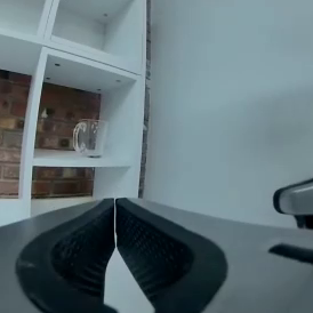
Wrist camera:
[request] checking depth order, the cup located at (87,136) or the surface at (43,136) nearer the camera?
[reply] The cup located at (87,136)
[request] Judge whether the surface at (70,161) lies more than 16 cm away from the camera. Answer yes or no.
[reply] Yes
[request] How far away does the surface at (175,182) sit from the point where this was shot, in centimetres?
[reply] ~83.0 cm
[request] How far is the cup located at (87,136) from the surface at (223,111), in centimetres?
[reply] ~51.4 cm
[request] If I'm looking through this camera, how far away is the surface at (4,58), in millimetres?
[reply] ~295 mm
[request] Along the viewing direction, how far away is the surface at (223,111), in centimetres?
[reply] ~66.0 cm
